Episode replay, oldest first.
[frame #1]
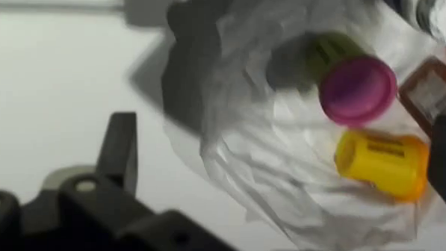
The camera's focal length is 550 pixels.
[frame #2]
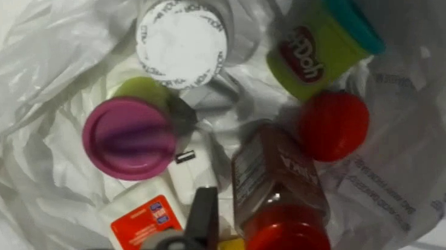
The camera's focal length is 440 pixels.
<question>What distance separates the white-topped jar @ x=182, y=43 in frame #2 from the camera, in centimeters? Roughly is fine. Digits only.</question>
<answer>19</answer>
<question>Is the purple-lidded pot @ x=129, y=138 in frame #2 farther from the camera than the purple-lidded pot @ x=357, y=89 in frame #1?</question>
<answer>Nope.</answer>
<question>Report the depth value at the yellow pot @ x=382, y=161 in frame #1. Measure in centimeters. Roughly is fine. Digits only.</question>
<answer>41</answer>
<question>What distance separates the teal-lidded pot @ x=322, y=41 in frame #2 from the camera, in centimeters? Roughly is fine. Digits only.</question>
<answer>24</answer>
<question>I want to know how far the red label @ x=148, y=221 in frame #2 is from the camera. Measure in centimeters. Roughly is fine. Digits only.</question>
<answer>29</answer>
